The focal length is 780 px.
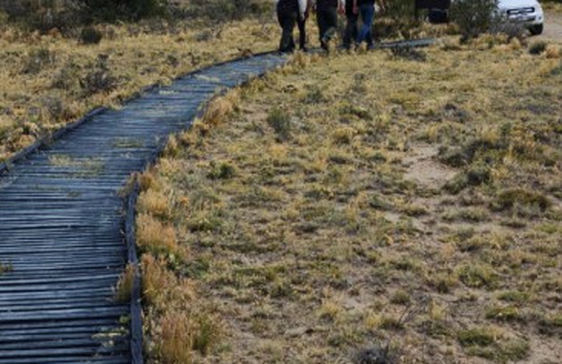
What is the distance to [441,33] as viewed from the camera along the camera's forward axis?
2535 cm

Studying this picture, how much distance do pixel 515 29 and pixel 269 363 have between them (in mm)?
19841

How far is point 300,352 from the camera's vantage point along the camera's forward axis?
6.09 metres

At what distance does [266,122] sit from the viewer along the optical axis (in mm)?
13489

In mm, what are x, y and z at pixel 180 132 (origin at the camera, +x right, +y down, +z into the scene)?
(-1578, -772, 12182)

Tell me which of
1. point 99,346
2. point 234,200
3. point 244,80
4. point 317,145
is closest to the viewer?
point 99,346

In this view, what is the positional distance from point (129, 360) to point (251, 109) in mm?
9250

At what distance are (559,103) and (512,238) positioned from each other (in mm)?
6915

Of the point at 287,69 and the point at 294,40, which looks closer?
the point at 287,69

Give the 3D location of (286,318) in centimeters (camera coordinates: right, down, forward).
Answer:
(4, 116, 668)

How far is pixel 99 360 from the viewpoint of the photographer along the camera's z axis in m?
5.60

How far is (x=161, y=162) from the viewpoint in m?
10.6

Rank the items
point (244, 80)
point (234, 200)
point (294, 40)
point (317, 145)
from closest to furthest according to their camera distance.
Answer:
point (234, 200) < point (317, 145) < point (244, 80) < point (294, 40)

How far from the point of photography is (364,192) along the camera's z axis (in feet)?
32.5

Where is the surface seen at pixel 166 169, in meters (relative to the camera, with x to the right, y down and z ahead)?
(-1.52, -0.16, 10.30)

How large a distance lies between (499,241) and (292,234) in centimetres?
220

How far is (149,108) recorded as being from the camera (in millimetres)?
14265

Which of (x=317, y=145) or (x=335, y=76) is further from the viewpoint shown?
(x=335, y=76)

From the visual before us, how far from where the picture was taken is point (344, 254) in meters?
7.99

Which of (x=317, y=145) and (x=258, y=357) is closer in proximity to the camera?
(x=258, y=357)

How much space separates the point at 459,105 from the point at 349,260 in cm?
746

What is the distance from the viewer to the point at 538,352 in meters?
6.15

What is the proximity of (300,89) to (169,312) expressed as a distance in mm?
10368
